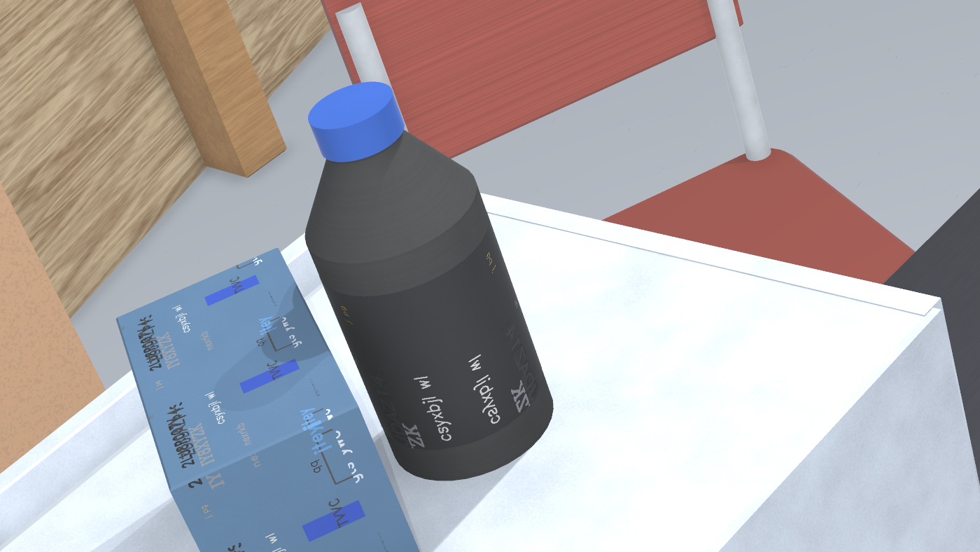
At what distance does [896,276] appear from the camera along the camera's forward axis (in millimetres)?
1166

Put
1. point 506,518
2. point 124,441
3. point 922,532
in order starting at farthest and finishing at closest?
1. point 124,441
2. point 922,532
3. point 506,518

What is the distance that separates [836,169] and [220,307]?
236.2cm

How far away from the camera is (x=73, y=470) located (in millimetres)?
821

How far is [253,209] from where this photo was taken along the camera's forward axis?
3.408 metres

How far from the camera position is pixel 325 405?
609 mm

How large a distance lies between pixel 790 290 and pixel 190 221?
9.173ft

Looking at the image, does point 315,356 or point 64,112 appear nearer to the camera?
point 315,356

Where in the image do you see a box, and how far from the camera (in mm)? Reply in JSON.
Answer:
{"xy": [259, 419], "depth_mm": 614}

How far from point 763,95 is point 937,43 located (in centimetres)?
29.9

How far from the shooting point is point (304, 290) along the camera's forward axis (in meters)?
0.895

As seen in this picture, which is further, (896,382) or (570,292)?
(570,292)

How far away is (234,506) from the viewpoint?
0.607 meters

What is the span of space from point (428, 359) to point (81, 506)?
17.4 cm

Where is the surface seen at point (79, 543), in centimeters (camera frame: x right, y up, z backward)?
(-15.6, -10.2, -72.7)

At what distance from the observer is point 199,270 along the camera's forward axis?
328.4 centimetres

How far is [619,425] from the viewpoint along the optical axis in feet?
2.258

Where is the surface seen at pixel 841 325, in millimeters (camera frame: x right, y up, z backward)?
(129, -18, -698)
